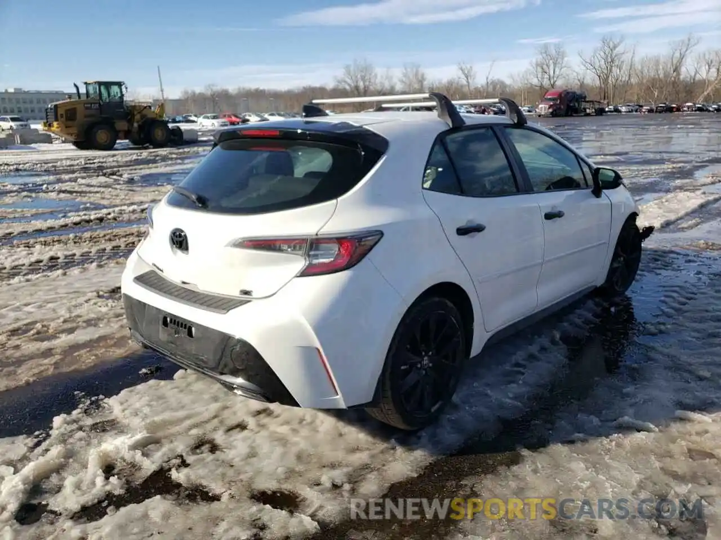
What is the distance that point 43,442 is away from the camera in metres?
3.18

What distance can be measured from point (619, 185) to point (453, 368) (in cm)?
273

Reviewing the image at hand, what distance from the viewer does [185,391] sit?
3.74 metres

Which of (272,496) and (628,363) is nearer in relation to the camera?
(272,496)

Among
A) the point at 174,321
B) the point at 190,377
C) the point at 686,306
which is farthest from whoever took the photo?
the point at 686,306

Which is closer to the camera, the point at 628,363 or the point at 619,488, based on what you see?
the point at 619,488

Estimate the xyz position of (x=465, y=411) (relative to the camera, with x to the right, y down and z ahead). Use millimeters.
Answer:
(614, 828, 3455)

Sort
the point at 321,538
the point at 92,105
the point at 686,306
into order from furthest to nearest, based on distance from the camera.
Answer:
the point at 92,105 → the point at 686,306 → the point at 321,538

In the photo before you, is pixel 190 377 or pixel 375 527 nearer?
pixel 375 527

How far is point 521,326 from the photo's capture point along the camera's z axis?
12.7 ft

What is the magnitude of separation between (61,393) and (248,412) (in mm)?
1280

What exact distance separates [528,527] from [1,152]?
33.0 meters

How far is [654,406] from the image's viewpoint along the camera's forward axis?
3.46 metres

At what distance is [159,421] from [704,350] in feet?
12.1

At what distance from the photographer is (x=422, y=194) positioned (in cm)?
315

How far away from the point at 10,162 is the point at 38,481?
23335mm

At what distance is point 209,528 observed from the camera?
252 cm

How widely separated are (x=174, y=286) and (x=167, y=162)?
60.7 feet

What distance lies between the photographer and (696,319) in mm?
4789

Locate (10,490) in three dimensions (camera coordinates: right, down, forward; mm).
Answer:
(-1624, 1023, 2742)

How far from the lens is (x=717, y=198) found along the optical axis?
10.3m

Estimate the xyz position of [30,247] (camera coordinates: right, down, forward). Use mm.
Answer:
(-4323, -292, 7746)

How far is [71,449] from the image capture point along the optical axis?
3098 mm
